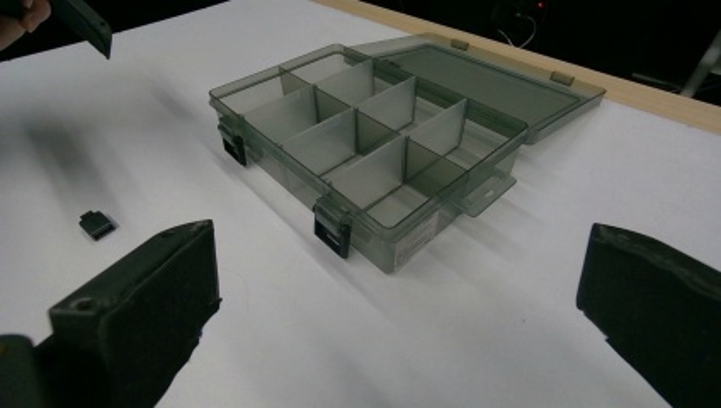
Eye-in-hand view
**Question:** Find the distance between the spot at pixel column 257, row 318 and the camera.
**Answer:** around 19 cm

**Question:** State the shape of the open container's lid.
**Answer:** Flat and rectangular

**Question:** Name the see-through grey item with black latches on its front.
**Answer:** A plastic compartment organizer box

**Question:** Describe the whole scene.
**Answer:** An open, translucent grey plastic box with several empty compartments sits on a white table, its lid folded back behind it. A small dark object lies on the table to the left, and two black gripper fingers reach in from the lower left and right. Part of a hand and another dark tool show at the top left, with a dark background beyond the table.

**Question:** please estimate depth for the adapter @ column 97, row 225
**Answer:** around 24 cm

